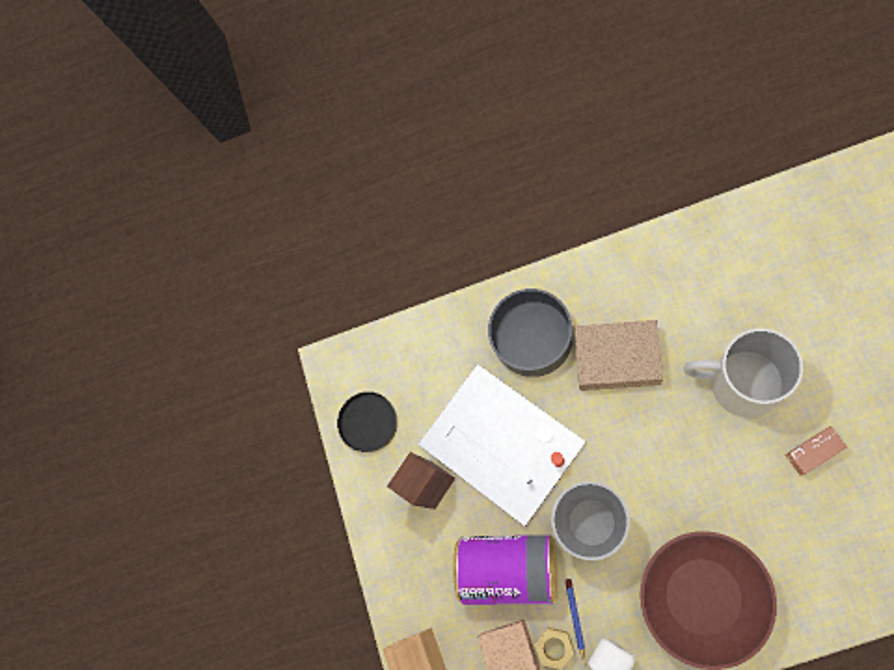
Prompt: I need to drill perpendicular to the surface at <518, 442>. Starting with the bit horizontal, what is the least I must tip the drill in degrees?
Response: 90

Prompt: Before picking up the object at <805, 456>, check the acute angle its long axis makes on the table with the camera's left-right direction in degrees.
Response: 31

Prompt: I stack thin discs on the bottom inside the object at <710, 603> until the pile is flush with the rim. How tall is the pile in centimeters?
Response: 3.8

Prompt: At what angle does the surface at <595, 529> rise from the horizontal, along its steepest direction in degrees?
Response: 0

